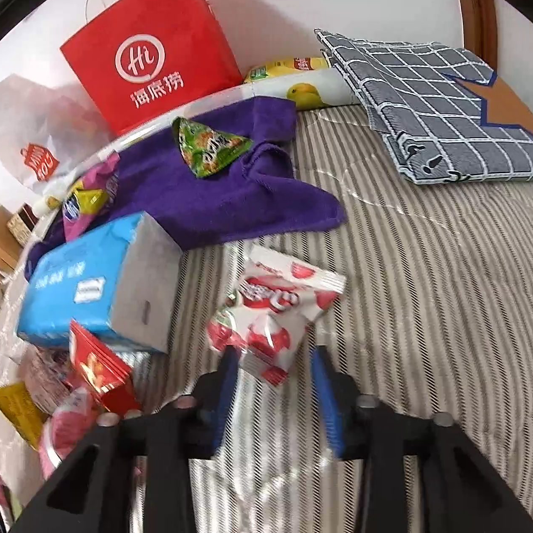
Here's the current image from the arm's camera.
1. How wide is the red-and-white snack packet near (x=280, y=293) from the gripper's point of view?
1.9 in
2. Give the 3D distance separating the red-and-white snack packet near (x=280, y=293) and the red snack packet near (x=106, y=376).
4.2 in
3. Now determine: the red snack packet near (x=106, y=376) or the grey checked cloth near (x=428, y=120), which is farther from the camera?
The grey checked cloth
